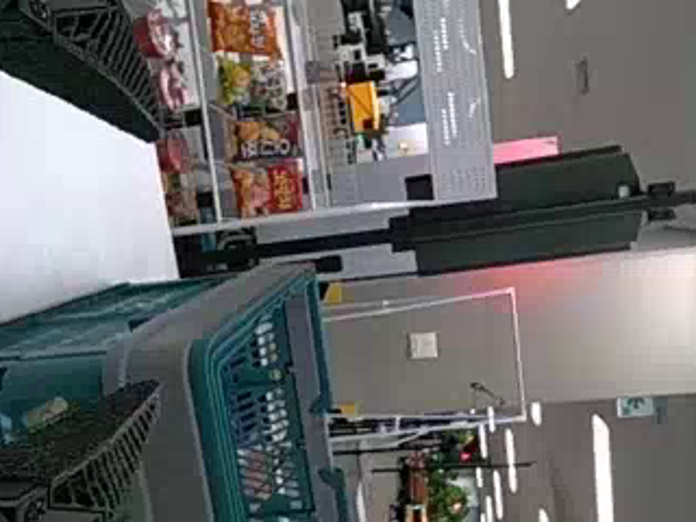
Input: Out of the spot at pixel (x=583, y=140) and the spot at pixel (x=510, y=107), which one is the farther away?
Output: spot at pixel (x=510, y=107)
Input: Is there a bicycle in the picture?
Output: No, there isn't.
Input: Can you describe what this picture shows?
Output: It is a sideways view of a shop-like indoor space, with a teal and grey basket beside a white surface, black gripper fingers at the edge, and shelves of packaged snacks.
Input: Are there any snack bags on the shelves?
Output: Yes, there are.
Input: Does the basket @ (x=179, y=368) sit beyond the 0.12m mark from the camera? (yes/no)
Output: yes
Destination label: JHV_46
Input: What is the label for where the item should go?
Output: The destination label is JHV_46.
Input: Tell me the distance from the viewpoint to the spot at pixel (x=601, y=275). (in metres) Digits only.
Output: 2.15
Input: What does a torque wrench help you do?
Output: It helps you tighten a bolt or nut to a set amount of turning force.
